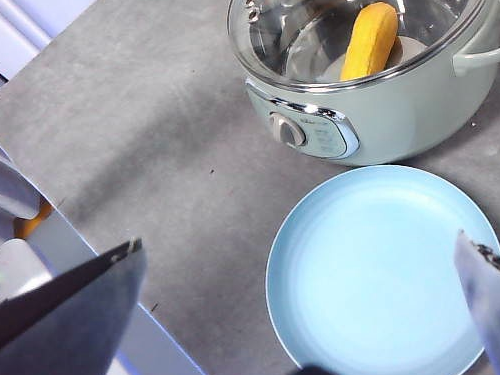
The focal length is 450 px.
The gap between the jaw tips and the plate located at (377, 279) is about 273 mm.
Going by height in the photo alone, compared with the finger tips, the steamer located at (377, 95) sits higher.
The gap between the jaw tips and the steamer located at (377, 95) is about 235 mm.
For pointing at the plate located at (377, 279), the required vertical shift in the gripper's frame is down.
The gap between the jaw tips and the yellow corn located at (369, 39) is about 331 mm.
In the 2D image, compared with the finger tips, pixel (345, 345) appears lower.
